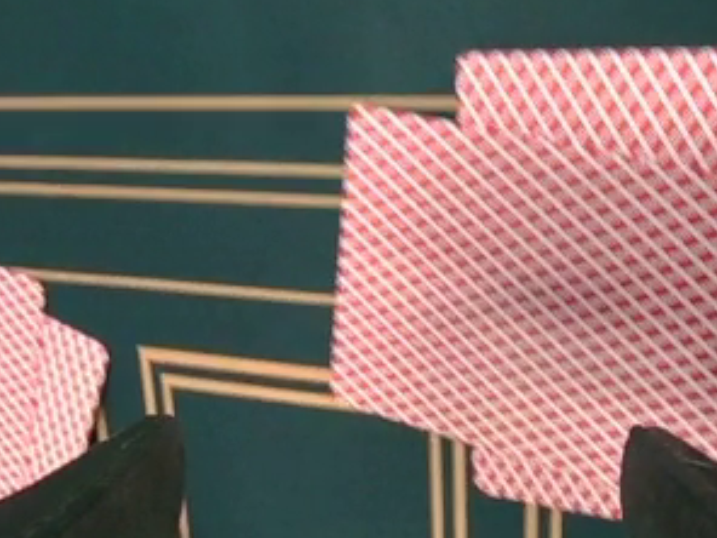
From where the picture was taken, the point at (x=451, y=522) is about 20 centimeters away.
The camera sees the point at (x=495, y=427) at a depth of 19 centimeters.
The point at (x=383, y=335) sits 19 centimeters from the camera.
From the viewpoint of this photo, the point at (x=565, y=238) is 17 centimeters away.
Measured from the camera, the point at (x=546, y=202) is 17 centimeters away.
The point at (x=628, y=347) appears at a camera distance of 17 centimeters.
